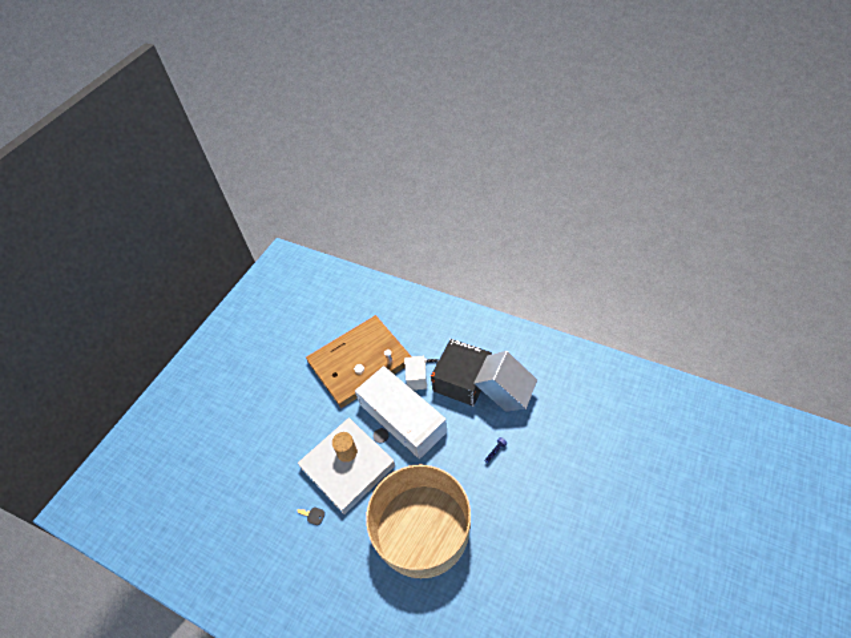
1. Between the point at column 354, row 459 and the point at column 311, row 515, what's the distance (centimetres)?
9.8
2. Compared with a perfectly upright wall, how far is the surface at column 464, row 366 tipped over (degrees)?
90
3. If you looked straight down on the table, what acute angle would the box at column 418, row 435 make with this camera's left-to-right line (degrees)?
45
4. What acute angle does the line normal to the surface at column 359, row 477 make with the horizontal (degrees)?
90
